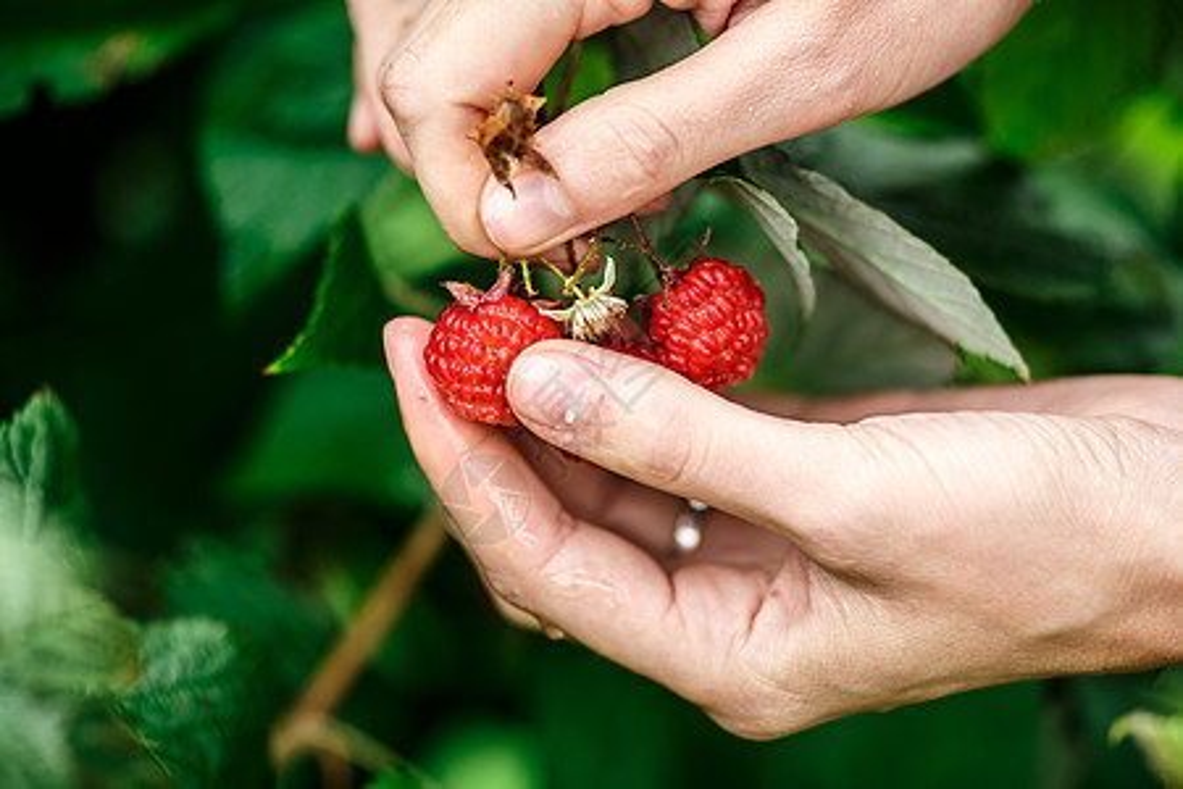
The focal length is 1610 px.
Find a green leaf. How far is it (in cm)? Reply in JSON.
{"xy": [884, 259], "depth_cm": 23.7}
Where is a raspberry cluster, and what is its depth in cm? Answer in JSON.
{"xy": [674, 337], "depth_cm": 24.1}
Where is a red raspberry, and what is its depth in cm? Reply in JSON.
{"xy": [482, 348], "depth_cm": 23.4}
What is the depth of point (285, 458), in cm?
35.1
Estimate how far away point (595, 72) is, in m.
0.263
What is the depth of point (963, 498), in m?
0.227
